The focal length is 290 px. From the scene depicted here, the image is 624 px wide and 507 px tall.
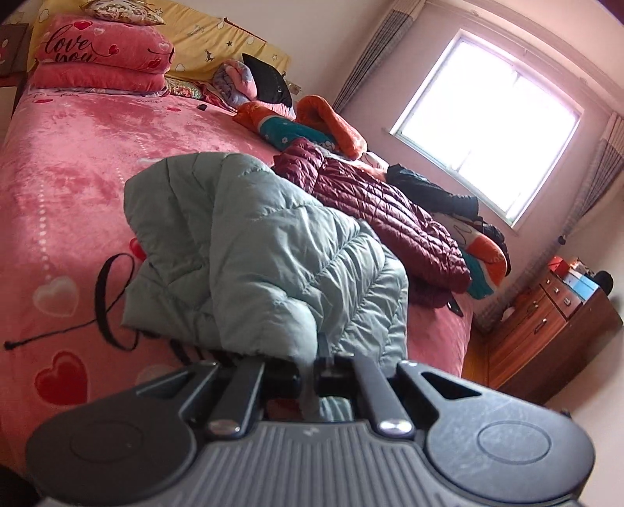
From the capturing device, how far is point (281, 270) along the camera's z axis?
134 mm

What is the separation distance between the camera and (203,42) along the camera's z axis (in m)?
1.242

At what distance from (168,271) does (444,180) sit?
245.0cm

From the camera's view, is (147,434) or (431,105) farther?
(431,105)

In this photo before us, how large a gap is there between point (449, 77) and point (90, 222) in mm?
2782

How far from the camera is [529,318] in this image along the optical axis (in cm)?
147.6

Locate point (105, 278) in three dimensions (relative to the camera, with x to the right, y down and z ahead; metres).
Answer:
(-0.235, 0.004, 0.275)

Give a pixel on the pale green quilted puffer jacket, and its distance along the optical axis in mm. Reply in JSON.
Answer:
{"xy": [265, 250], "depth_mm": 137}

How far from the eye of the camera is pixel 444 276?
579 mm

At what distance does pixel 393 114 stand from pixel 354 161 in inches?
57.55

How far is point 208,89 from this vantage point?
1368 millimetres

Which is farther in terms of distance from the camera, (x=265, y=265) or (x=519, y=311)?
(x=519, y=311)

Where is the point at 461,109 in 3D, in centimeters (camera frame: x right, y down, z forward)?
(130.1, -141.5, 196.6)

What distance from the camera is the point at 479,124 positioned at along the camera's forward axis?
6.299 ft

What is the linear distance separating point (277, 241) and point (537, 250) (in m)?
2.438

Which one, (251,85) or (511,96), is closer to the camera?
(251,85)

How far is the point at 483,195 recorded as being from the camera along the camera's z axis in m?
2.020

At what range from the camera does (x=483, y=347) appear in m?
1.902
